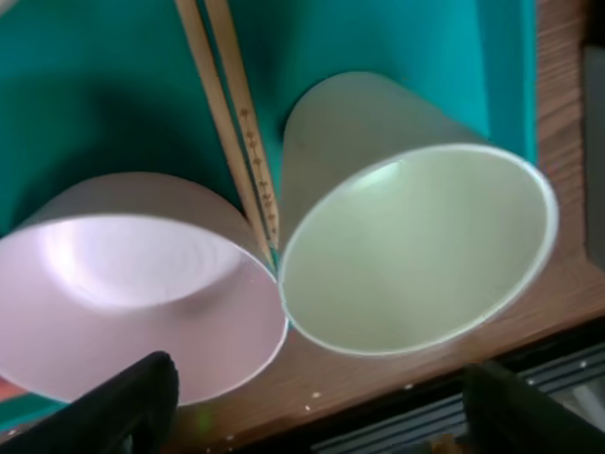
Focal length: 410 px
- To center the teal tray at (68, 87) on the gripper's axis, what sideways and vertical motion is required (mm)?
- left 91 mm, up 53 mm
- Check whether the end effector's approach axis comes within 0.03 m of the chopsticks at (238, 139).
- no
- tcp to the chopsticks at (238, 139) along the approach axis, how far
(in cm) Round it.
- 10 cm
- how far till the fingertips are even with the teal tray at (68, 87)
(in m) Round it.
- 0.08 m
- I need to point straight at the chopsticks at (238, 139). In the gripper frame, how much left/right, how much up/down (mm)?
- left 34 mm, up 31 mm
